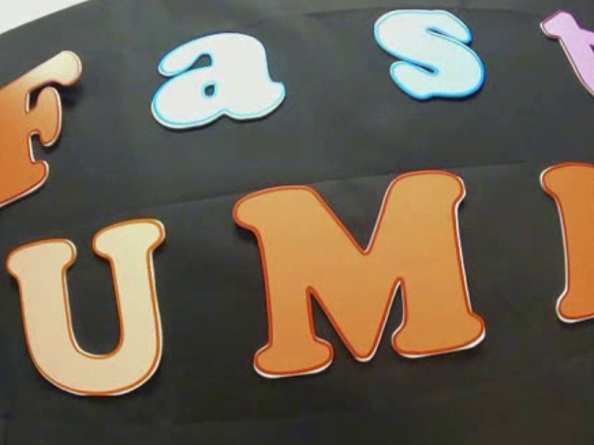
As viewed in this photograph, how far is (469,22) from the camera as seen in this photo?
31.54 inches

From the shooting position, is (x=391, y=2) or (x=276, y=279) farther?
(x=391, y=2)

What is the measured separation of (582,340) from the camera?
66.2cm

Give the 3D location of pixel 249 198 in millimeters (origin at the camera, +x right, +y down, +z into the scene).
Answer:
(-75, -44, 691)

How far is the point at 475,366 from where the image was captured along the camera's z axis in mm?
646

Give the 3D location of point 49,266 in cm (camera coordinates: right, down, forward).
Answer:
(-42.6, 7.6, 66.7)

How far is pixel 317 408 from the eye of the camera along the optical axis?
2.044 feet

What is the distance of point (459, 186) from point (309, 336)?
374 millimetres

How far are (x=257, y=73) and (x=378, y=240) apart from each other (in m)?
0.405

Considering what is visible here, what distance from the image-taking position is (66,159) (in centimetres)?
73.0

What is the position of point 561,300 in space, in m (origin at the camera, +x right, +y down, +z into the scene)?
(0.470, 0.132, 0.656)

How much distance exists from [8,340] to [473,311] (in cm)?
81.3

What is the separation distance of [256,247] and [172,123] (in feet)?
0.972

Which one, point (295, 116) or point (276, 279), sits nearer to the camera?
point (276, 279)

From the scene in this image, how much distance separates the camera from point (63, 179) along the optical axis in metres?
0.717

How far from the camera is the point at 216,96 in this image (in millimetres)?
751

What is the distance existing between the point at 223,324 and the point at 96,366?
235mm

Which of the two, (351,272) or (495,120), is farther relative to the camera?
(495,120)

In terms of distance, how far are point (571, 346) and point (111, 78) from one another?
3.415 feet

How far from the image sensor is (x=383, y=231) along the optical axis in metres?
0.679

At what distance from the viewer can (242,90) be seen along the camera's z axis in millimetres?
754
